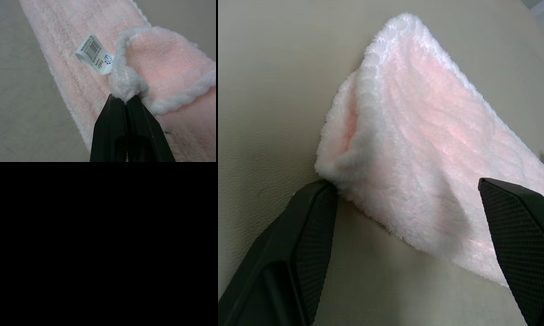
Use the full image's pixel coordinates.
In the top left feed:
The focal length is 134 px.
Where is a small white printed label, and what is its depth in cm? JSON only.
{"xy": [96, 53], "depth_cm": 9.6}
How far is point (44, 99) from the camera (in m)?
0.13
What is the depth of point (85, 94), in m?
0.11
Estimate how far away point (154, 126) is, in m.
0.06
